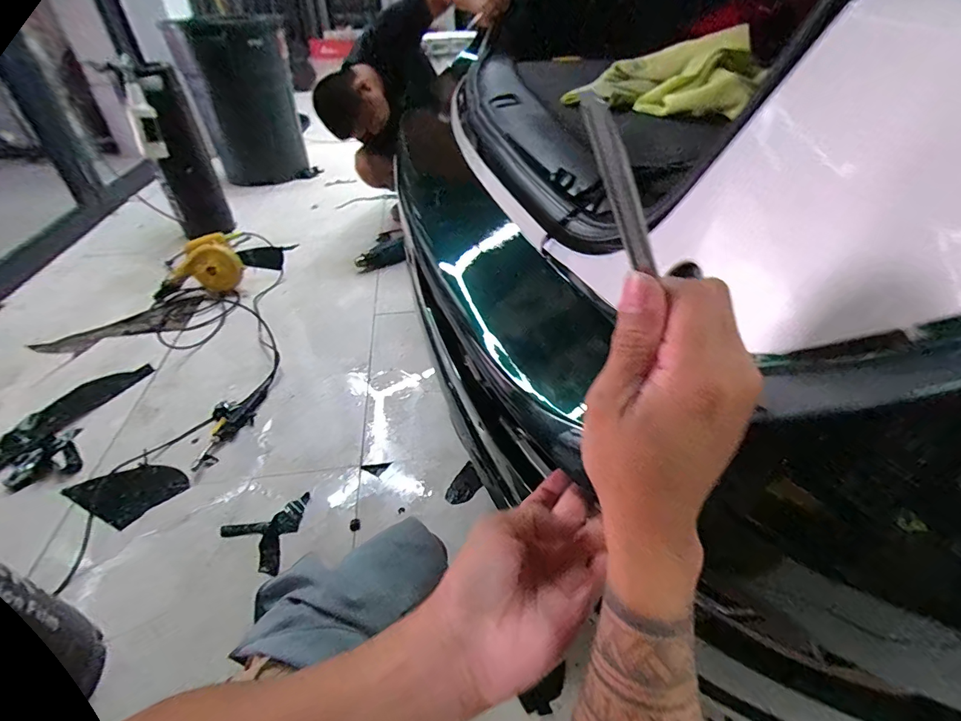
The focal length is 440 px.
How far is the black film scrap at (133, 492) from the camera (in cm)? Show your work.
Edge pixels: (82, 508), (187, 475)
Physical size ≈ 23.8 cm
Size in pixels = √((187 − 82)² + (508 − 475)²) = 110 px
Depth = focal length × physical size / size in pixels = 440 × 23.8 / 110 = 95.2 cm
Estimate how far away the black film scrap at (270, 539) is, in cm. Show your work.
Edge pixels: (219, 534), (310, 498)
Physical size ≈ 19.6 cm
Size in pixels = √((310 − 219)² + (534 − 498)²) = 98 px
Depth = focal length × physical size / size in pixels = 440 × 19.6 / 98 = 88.0 cm
